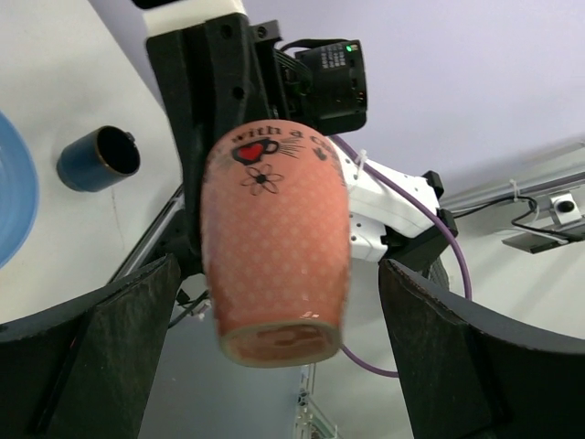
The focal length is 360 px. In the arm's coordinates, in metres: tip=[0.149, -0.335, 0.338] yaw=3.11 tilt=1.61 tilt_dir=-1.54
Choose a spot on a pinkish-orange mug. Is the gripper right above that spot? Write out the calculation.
Pinkish-orange mug: pixel (275, 209)
Going straight down, the gripper lands at: (276, 264)
Error right in the picture: about -0.027 m
Error up in the picture: about 0.001 m
Picture right, in the arm's axes = (cos(yaw), sin(yaw)) = (cos(3.11), sin(3.11)) = (-1.000, 0.032)
Picture up, in the arm's axes = (-sin(yaw), cos(yaw)) = (-0.032, -1.000)
Move = error right * picture right + error up * picture up = -0.027 * (-1.000, 0.032) + 0.001 * (-0.032, -1.000) = (0.027, -0.002) m
New position = tip + move = (0.149, -0.335) + (0.027, -0.002) = (0.176, -0.337) m
Distance to move = sqrt(0.027^2 + (-0.002)^2) = 0.027 m
Lined up (within 0.02 m)? 0.027 >= 0.02, so no
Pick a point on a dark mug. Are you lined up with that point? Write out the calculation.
Dark mug: pixel (101, 159)
Going straight down, the gripper lands at: (276, 264)
Error right in the picture: about 0.005 m (measured in the arm's xy plane; from this camera angle, the point appears left of the landing spot)
Error up in the picture: about 0.232 m
Picture right, in the arm's axes = (cos(yaw), sin(yaw)) = (cos(3.11), sin(3.11)) = (-1.000, 0.032)
Picture up, in the arm's axes = (-sin(yaw), cos(yaw)) = (-0.032, -1.000)
Move = error right * picture right + error up * picture up = 0.005 * (-1.000, 0.032) + 0.232 * (-0.032, -1.000) = (-0.012, -0.232) m
New position = tip + move = (0.149, -0.335) + (-0.012, -0.232) = (0.137, -0.567) m
Distance to move = sqrt((-0.012)^2 + (-0.232)^2) = 0.232 m
Lined up (within 0.02 m)? 0.232 >= 0.02, so no
